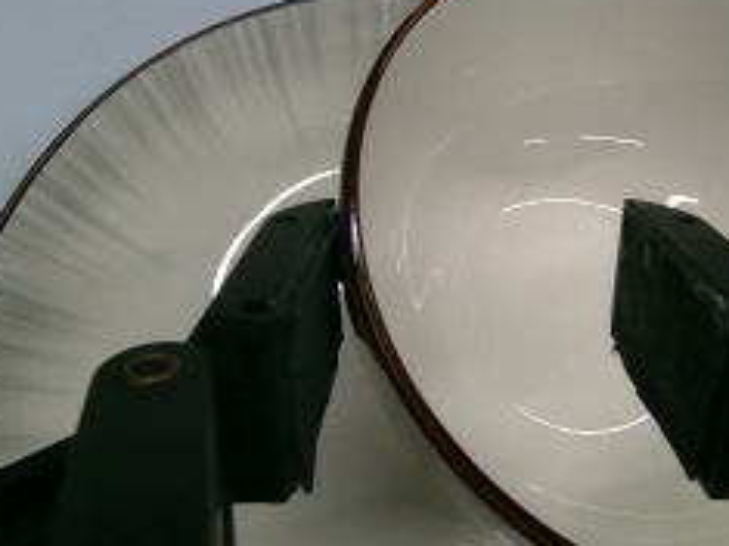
**Question:** Give me the direct distance from the plate near (122,193) to the bowl near (715,162). No need to be exact.
**Answer:** 131 millimetres

**Question:** is pixel (17,10) behind pixel (507,373) depth-wise
**Answer:** yes

**Question:** Depth to pixel (680,153), please. No need to be exact.
**Answer:** 147 millimetres

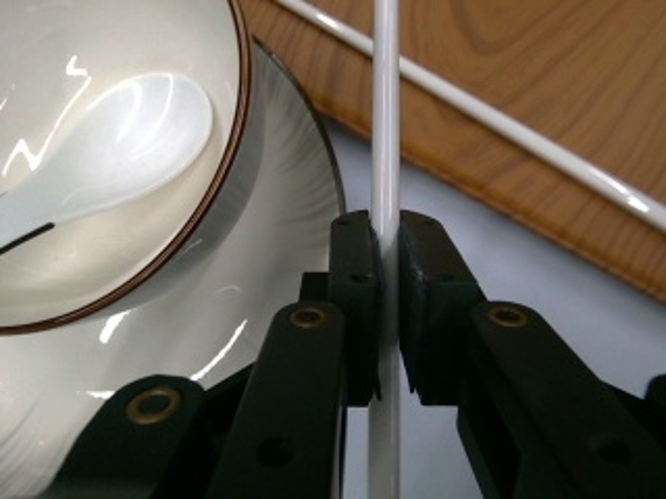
**Question:** Give me the direct distance from pixel (496,227) to the white chopstick near (386,125). No need to be exact.
**Answer:** 79 millimetres

**Question:** is the bowl near (36,63) behind pixel (7,300) depth-wise
**Answer:** yes

**Question:** Depth to the white chopstick near (386,125), please. No need to be exact.
**Answer:** 109 millimetres

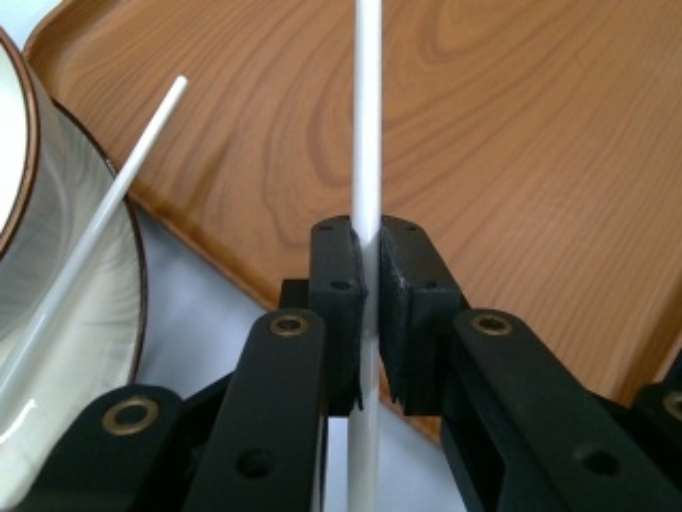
**Question:** Give me the direct distance from the plate near (99,353) to the wooden tray near (563,161). No need to be exact.
**Answer:** 194 millimetres

**Question:** is the plate near (99,353) behind the wooden tray near (563,161) depth-wise
**Answer:** no

**Question:** Depth to pixel (420,246), please. No need to be exact.
**Answer:** 97 millimetres

